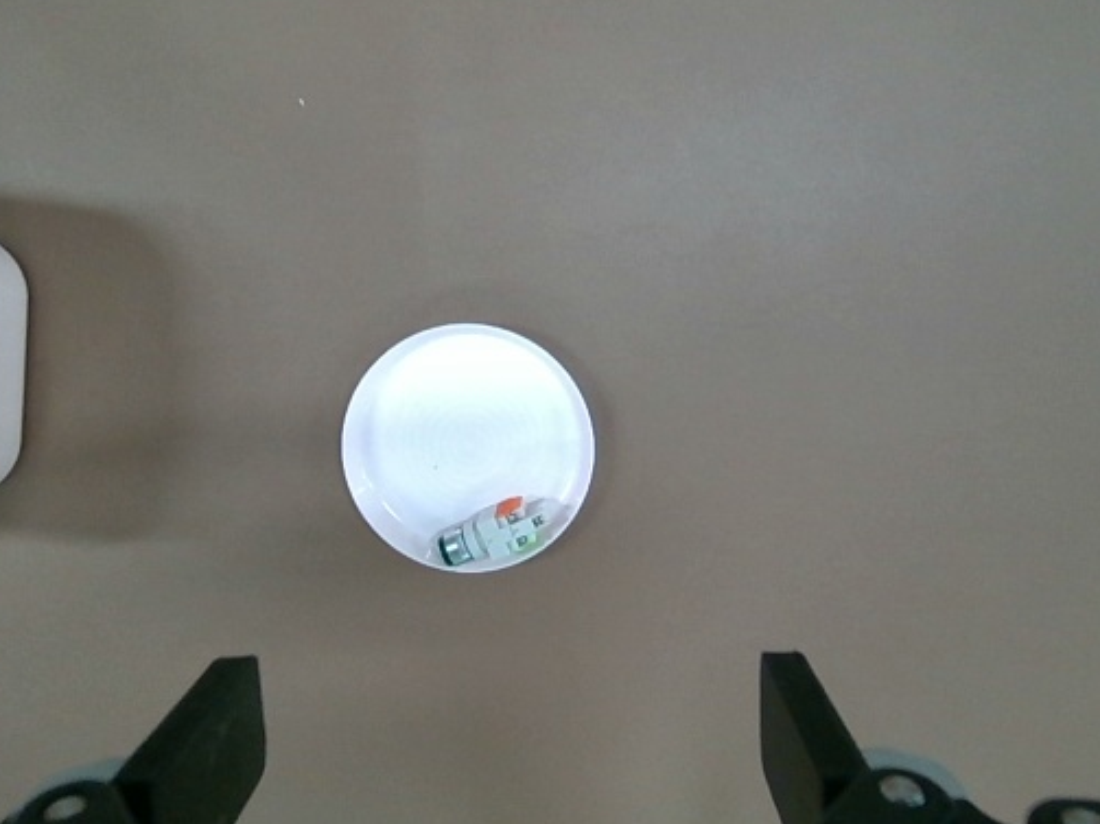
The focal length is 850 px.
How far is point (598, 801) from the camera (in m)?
0.66
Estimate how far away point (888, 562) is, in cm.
64.0
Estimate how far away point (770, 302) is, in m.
0.62
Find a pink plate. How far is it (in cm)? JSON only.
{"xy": [455, 409], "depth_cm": 62.8}
